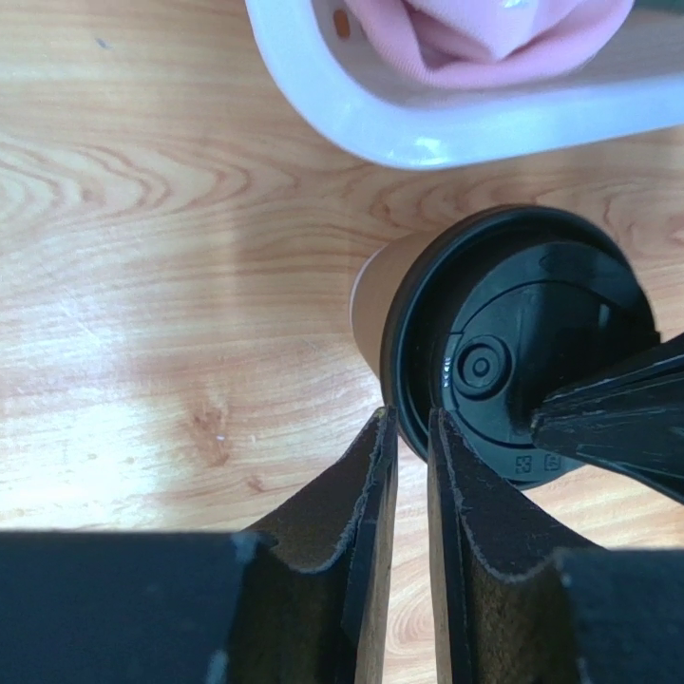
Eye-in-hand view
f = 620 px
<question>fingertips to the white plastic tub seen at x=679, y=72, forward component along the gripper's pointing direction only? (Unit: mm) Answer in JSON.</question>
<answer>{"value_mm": 88}</answer>
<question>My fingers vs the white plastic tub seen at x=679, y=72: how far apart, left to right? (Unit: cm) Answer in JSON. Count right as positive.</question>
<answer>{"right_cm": 7.4}</answer>
